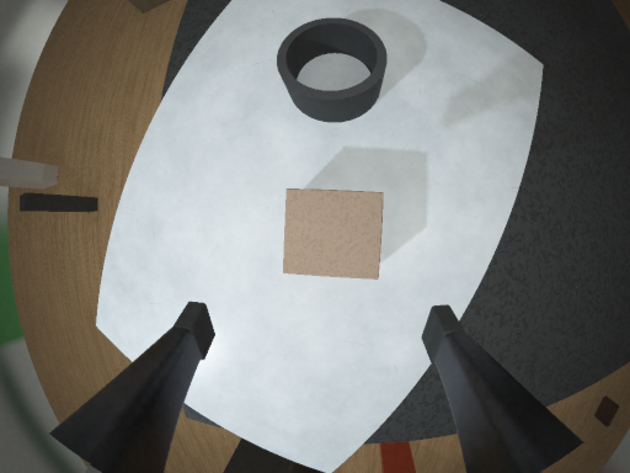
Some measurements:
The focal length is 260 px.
Find the distance between the spot at 374,104 and the box near 332,233. Measure in mm.

135 millimetres

Which is farther out, the box near 332,233 or the spot at 418,169?

The spot at 418,169

distance from camera to the spot at 342,64? Measure in mm.

218 millimetres

What's the distance from my viewpoint to the spot at 246,168? Measure in mm.

236 millimetres

distance the spot at 354,133 and the spot at 418,169
Measure in mm.

67 millimetres

Distance, the spot at 342,64 to the spot at 368,214? Measure in mm.

163 millimetres

Report the depth value at the spot at 368,214. Measure in mm.

181 millimetres

